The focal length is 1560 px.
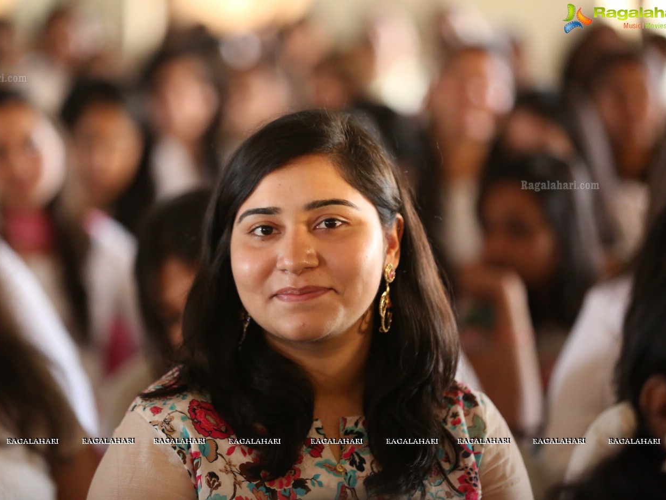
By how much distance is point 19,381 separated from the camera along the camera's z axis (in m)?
3.07

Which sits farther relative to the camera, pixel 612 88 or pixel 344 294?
pixel 612 88

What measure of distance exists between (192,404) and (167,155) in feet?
15.9

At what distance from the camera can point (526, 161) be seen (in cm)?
490

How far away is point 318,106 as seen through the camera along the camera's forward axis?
2898 millimetres

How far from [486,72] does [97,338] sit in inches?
96.2

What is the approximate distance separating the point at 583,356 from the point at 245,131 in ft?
3.53

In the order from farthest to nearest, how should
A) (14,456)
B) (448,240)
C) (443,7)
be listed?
1. (443,7)
2. (448,240)
3. (14,456)

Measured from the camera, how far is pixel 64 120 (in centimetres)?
620

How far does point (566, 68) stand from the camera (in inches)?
315

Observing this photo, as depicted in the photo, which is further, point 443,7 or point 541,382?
point 443,7

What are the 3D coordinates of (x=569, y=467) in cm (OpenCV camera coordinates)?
(44, 40, 289)

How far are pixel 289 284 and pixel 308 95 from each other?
24.5 ft

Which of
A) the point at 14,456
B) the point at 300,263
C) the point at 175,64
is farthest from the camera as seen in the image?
the point at 175,64

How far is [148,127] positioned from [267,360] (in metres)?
4.38

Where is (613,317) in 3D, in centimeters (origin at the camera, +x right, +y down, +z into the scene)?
(64, 15, 357)

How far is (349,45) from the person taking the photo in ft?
39.0

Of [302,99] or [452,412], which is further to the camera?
[302,99]

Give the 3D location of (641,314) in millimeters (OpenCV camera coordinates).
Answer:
(445, 93, 2259)

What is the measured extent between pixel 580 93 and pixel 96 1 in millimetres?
6274

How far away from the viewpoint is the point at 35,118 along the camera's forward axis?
5029mm

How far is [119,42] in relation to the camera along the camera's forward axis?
40.3ft

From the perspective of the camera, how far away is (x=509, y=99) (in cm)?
751
